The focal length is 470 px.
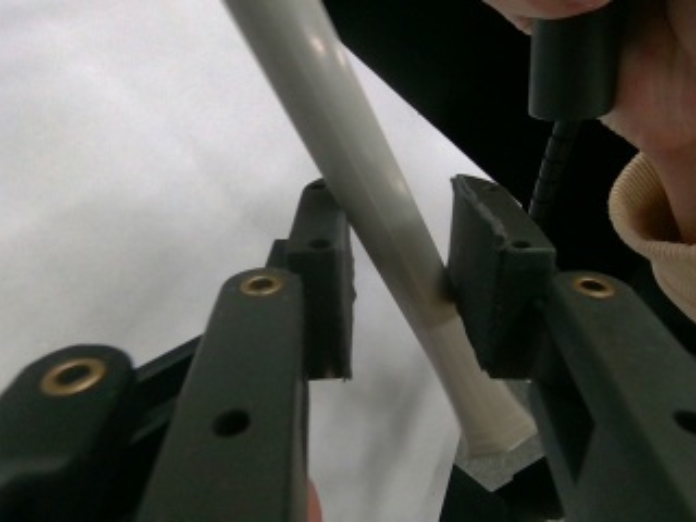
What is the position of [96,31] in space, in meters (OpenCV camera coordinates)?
(-0.136, -0.125, 0.263)

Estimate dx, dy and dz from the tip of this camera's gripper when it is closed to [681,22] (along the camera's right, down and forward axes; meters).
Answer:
(0.085, -0.064, 0.022)

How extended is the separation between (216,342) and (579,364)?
52 millimetres

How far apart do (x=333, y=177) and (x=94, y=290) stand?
0.126 metres

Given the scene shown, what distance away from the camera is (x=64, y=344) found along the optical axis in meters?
0.168

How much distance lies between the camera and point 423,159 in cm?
38.7

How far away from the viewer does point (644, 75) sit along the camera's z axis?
0.144 m

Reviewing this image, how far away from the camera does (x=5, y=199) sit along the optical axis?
185 mm

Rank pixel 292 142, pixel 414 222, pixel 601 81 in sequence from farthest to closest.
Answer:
pixel 292 142 → pixel 601 81 → pixel 414 222

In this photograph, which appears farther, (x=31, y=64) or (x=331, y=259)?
(x=31, y=64)

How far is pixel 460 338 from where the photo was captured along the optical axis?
0.117 meters

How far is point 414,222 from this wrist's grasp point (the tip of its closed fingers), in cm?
0.7

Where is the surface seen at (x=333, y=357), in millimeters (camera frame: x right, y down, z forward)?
(-3, 19, 91)

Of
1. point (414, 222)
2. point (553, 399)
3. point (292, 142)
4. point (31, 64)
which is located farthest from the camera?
point (292, 142)

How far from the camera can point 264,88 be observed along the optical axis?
0.325 m

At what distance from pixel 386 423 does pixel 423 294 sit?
12.9 centimetres

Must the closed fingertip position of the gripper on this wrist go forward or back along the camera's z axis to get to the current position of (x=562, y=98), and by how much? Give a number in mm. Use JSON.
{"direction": "forward", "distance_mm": 42}

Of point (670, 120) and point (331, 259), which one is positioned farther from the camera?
point (670, 120)

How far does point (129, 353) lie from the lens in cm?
17.8

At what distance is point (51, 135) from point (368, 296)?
167mm

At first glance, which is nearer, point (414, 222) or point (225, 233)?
point (414, 222)

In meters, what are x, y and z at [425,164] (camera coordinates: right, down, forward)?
(0.064, -0.079, 0.383)

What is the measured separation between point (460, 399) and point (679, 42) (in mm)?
123

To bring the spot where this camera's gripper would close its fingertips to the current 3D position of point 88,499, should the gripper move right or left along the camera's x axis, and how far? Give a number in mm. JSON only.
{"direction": "left", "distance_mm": 40}

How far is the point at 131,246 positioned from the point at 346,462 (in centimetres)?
12.9

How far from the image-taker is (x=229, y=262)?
0.744ft

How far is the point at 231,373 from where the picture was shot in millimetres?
61
